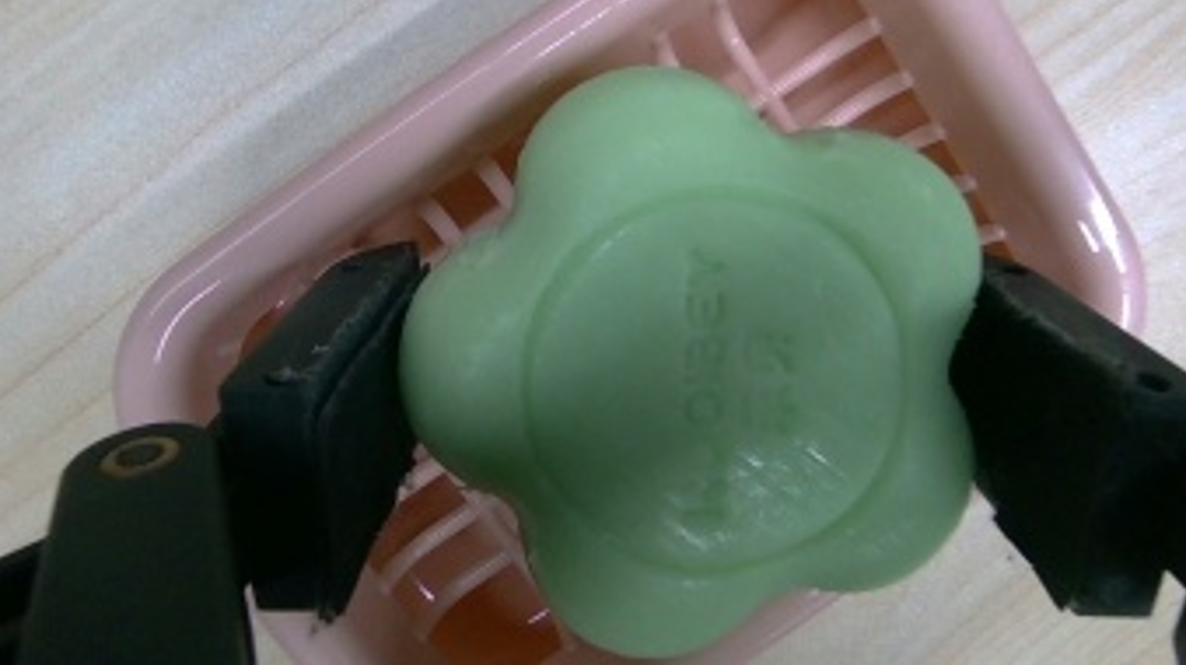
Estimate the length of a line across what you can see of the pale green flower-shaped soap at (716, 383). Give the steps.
Actual span ≈ 6.1 cm
Edges: (424, 284), (970, 470)
Span in the image = √((970 - 424)² + (470 - 284)²) = 577 px
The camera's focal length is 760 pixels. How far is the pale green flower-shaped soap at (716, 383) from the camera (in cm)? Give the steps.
Depth = focal length · actual span / span in the image = 760 · 6.1 / 577 = 8.0 cm
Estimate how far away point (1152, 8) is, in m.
0.129
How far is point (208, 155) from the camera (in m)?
0.121
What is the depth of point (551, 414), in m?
0.073
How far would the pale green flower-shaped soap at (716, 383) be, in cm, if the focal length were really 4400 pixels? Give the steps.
Depth = focal length · actual span / span in the image = 4400 · 6.1 / 577 = 46.5 cm
